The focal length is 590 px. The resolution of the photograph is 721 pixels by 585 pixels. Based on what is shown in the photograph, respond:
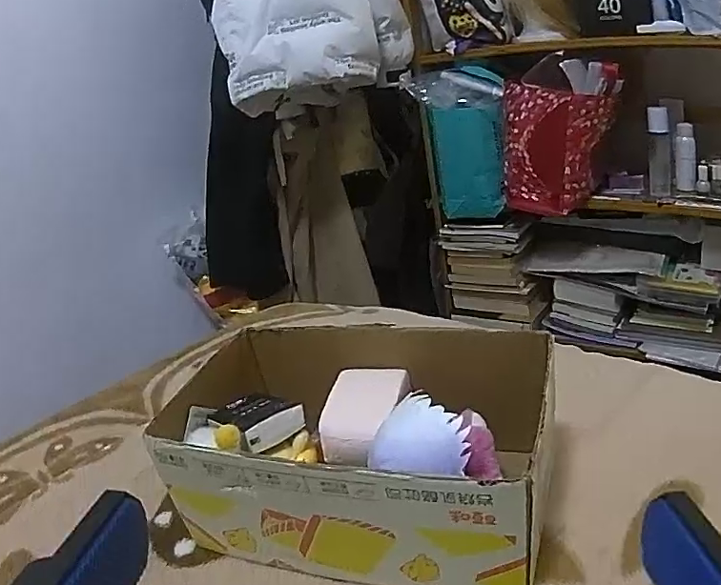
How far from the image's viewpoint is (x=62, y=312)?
130.6cm

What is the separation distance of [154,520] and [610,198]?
1001mm

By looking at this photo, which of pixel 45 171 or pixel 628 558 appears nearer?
pixel 628 558

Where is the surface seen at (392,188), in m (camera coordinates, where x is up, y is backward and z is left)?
(0.255, -1.425, -0.077)

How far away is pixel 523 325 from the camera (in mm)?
1273

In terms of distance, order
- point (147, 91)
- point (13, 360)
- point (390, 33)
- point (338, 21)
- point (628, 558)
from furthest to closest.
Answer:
point (147, 91), point (13, 360), point (390, 33), point (338, 21), point (628, 558)

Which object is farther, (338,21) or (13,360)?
(13,360)

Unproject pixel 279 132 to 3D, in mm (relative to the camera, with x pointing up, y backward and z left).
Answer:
(358, -1282, 182)

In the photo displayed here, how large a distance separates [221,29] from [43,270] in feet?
2.29

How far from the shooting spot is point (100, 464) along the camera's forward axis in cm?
51.2

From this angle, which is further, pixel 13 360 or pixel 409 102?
pixel 409 102

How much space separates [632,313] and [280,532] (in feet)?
3.43

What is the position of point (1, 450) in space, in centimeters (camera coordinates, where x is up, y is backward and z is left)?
(-17.8, -58.2, 42.6)

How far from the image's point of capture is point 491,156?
3.763ft

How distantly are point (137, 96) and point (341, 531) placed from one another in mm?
1340

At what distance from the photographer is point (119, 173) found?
1.36 m

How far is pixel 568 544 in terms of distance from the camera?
34.2 cm

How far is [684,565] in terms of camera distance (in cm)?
8.3

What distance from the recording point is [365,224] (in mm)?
1417

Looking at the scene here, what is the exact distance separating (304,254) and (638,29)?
35.45 inches

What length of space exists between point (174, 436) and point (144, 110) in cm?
122.0

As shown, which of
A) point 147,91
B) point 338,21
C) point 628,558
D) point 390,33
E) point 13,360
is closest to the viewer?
point 628,558

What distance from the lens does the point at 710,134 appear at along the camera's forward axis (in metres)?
1.06
